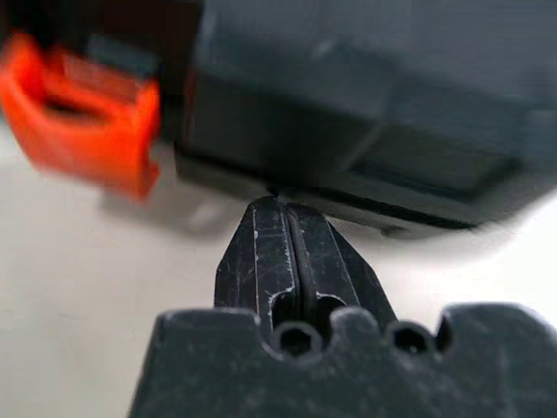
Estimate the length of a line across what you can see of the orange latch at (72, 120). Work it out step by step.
Actual size ≈ 2.3 cm
Edge pixels: (55, 170), (93, 63)
Size in pixels = √((93 - 55)² + (170 - 63)²) = 114 px
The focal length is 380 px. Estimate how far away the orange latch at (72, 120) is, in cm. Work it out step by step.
Distance = focal length × actual size / size in pixels = 380 × 2.3 / 114 = 7.7 cm
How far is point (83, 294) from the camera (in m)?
0.10
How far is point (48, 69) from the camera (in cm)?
7.4
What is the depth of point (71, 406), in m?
0.10
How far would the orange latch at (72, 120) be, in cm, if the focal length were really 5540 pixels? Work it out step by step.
Distance = focal length × actual size / size in pixels = 5540 × 2.3 / 114 = 111.8 cm
